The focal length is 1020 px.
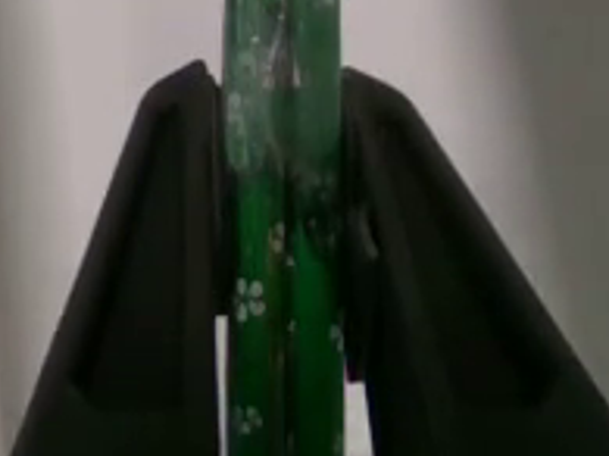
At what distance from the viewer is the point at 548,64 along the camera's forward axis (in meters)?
0.399

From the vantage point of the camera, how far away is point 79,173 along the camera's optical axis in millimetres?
384

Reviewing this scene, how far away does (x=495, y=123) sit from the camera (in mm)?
393

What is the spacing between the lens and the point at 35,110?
384mm

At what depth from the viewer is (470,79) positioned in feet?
1.292

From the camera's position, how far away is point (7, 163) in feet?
1.250

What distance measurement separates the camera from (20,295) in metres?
0.375

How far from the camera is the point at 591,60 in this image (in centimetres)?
40.2

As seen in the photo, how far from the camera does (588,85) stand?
400 mm

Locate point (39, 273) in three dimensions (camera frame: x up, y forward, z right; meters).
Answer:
(-0.017, 0.377, -0.100)
